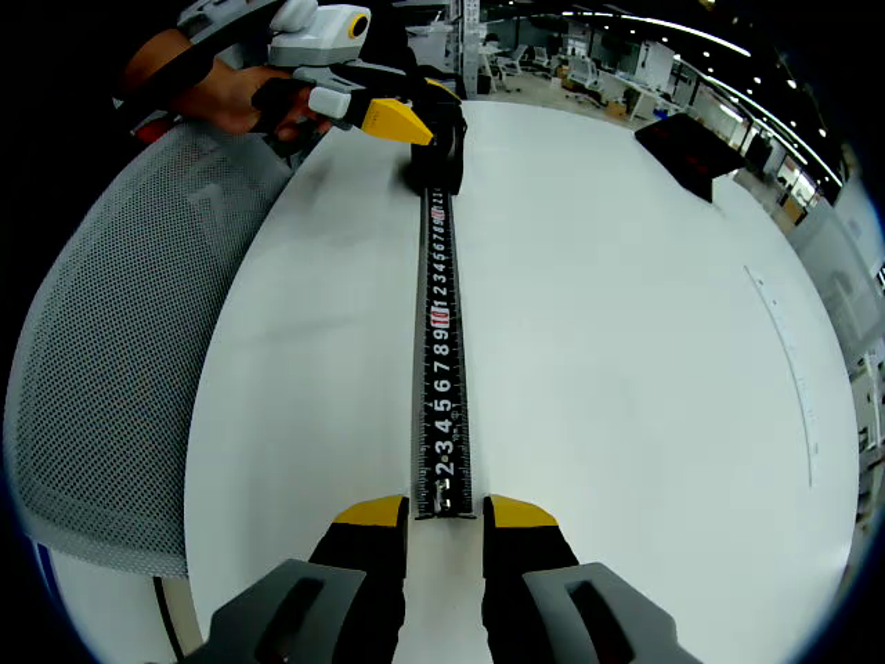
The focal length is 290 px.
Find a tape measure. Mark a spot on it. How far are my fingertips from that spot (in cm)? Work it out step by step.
Where the fingertips would meet: pixel (454, 486), depth ≈ 12.5 cm
Tape measure: pixel (444, 491), depth ≈ 11.5 cm
Forward = object depth − fingertip depth = 11.5 − 12.5 = -1.0 cm
Right of the fingertips ≈ -0.5 cm
Down from the fingertips ≈ -0.2 cm
Straight-line distance = √(forward² + right² + down²) = √((-1.0)² + (-0.5)² + (-0.2)²) = 1.1 cm
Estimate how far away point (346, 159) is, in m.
0.28
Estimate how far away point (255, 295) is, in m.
0.19
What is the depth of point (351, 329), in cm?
17.1
